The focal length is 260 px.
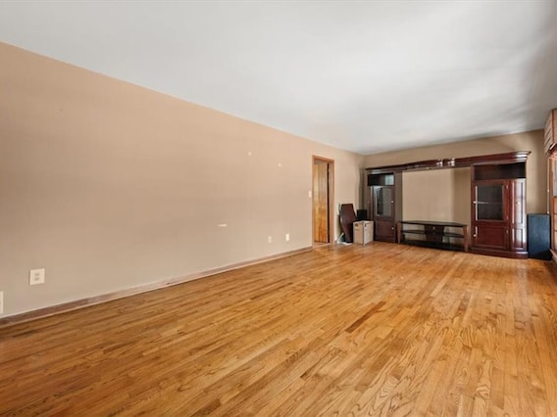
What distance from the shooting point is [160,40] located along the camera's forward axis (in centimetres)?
217

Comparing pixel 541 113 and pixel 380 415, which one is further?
pixel 541 113

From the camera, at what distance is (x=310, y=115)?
4.04 metres

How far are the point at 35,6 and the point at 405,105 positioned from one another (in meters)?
3.87

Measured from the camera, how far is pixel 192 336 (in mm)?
2039

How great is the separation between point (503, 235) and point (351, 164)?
11.6 ft

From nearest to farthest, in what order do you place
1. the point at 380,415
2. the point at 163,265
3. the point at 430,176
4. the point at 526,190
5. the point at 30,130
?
the point at 380,415, the point at 30,130, the point at 163,265, the point at 526,190, the point at 430,176

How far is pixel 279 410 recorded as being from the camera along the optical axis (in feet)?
4.24

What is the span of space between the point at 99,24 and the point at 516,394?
3611 millimetres

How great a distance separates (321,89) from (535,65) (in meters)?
2.12

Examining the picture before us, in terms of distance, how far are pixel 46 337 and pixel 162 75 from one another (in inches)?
102

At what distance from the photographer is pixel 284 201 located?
4999 mm

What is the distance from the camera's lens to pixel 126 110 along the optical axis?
9.60ft

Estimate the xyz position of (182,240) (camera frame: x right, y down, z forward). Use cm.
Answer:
(-125, 42, 343)

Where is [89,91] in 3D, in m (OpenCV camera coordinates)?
(-1.92, -1.19, 2.67)

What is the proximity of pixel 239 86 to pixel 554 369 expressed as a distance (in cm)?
355

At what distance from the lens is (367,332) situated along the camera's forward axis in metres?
2.06

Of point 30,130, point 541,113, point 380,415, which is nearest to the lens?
point 380,415

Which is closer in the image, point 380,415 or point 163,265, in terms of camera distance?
point 380,415

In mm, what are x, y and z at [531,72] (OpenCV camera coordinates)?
(2670, -1429, 2680)

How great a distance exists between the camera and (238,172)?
414cm

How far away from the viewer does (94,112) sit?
8.86 ft
